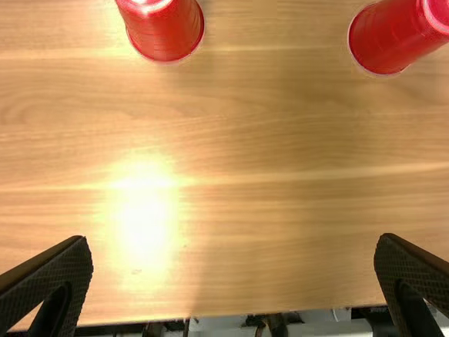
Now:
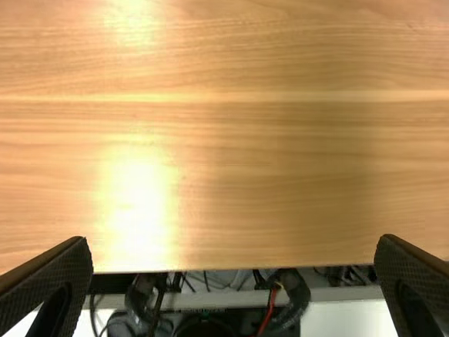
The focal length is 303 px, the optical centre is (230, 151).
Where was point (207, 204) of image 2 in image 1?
[203, 267]
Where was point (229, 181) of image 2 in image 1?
[220, 248]
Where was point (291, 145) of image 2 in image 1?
[271, 216]
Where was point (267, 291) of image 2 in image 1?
[254, 328]
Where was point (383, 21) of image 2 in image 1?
[345, 111]
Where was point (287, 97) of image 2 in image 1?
[267, 178]
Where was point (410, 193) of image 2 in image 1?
[370, 250]
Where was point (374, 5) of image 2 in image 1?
[338, 97]
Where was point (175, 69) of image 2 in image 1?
[174, 159]
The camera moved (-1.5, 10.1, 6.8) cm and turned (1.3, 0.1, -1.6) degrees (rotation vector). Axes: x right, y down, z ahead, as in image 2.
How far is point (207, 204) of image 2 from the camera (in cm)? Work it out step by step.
In image 1: (203, 267)
Lens distortion: small
With the camera's turn undone = (203, 267) rotated by (-1.3, -0.1, 1.6) degrees = (199, 274)
Disparity in y = 274 - 204 = 70 px
Pixels from centre = 274 - 151 = 123 px
Depth = (focal length · move down - pixels from centre · move ahead) / disparity = (303 · 10.1 - 123 · 6.8) / 70 = (3060.3 - 836.4) / 70 = 2223.9 / 70 = 31.8 cm
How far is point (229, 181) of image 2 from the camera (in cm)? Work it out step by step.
In image 1: (220, 248)
Lens distortion: small
With the camera's turn undone = (220, 248) rotated by (-1.3, -0.1, 1.6) degrees = (217, 255)
Disparity in y = 255 - 181 = 74 px
Pixels from centre = 255 - 151 = 104 px
Depth = (focal length · move down - pixels from centre · move ahead) / disparity = (303 · 10.1 - 104 · 6.8) / 74 = (3060.3 - 707.2) / 74 = 2353.1 / 74 = 31.8 cm
